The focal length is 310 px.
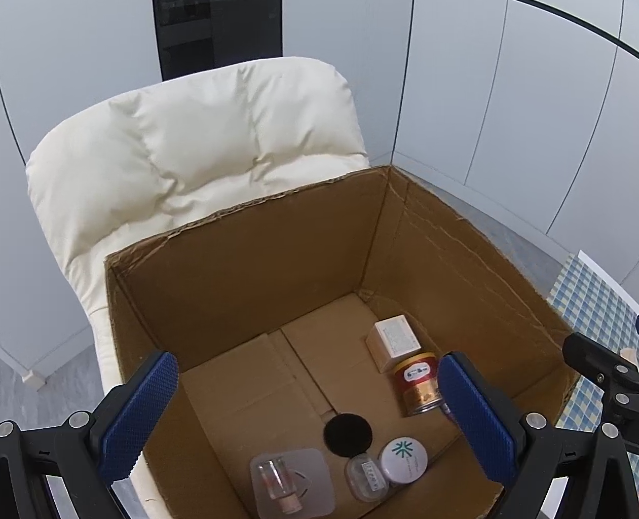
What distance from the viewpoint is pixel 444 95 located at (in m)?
1.192

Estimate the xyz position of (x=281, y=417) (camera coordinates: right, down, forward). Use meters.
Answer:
(-0.043, 0.184, 0.328)

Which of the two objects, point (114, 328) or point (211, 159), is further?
point (211, 159)

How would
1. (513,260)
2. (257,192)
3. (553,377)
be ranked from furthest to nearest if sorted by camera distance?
(513,260) → (257,192) → (553,377)

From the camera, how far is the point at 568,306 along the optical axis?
1.361 feet

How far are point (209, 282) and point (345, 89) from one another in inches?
14.84

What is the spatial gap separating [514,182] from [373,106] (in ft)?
2.345

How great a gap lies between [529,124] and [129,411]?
1.424 meters

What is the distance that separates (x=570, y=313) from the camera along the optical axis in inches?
15.91

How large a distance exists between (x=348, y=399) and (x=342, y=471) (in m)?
0.092

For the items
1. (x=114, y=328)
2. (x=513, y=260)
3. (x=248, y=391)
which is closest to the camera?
(x=114, y=328)

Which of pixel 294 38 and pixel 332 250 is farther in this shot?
pixel 294 38

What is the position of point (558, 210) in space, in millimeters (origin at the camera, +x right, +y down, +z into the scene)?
(1046, -216, 1053)

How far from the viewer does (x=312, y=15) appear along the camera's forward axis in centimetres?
74.8

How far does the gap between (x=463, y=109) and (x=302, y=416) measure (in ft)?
4.473

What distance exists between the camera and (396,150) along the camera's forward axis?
1564 mm

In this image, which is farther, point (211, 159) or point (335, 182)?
point (211, 159)

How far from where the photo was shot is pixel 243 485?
267mm

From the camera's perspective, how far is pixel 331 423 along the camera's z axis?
1.045ft

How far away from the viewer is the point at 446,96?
118.5 centimetres

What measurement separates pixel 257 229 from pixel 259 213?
0.055 feet

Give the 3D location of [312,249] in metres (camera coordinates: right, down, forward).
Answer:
(-0.007, -0.011, 0.338)

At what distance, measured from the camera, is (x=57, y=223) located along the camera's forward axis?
0.268m
